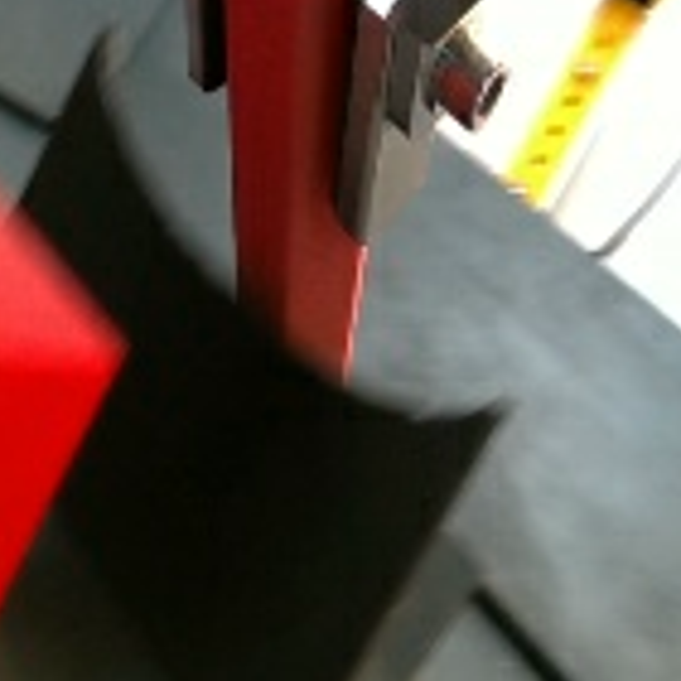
pixel (113, 615) camera range = 6.2 in.
pixel (668, 84) distance to camera = 25.5 in.
closer: pixel (514, 181) or pixel (601, 553) = Pixel (601, 553).
pixel (668, 678) range from camera = 13.7 in.
distance from pixel (113, 615) to pixel (601, 553) = 10.9 in.
pixel (417, 84) depth from viewpoint = 4.3 in.
pixel (422, 538) observed depth = 5.5 in.
true distance pixel (514, 181) to pixel (668, 678) = 11.5 in.
